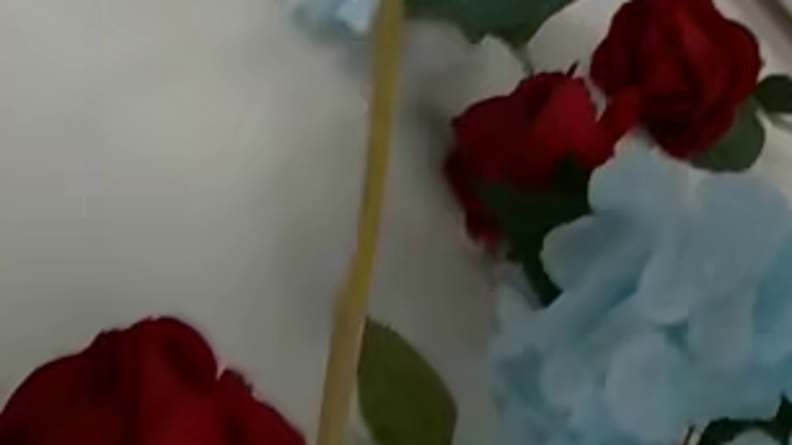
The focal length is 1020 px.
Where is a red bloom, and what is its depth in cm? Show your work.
Position in the image: (534, 130)
Edge pixels: (456, 192), (591, 96)
Apparent size = sqrt((591 - 456)^2 + (192 - 96)^2) = 166 px
Real size ≈ 7.1 cm
Distance = focal length * real size / apparent size = 1020 * 7.1 / 166 = 43.6 cm
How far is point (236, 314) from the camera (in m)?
0.35
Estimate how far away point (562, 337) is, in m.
0.37
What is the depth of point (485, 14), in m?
0.37
